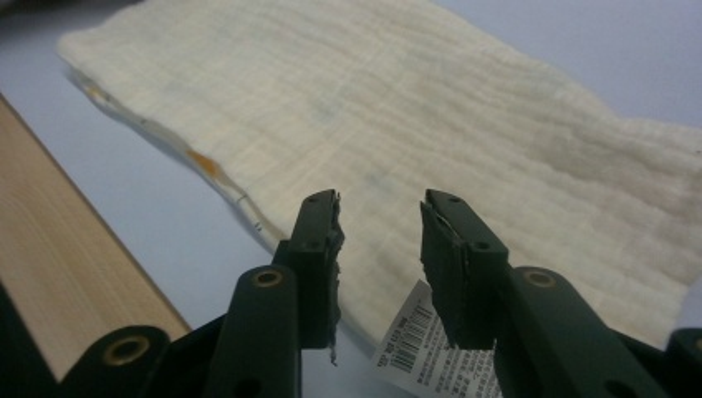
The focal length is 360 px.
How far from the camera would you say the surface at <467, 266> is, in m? 0.072 meters
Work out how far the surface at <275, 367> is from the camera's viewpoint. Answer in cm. 4.9 centimeters
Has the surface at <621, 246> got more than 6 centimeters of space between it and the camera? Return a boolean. true
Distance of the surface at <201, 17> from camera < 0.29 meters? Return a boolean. true
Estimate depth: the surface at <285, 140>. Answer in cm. 17.4 centimeters
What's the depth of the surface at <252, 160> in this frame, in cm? 16.9 centimeters
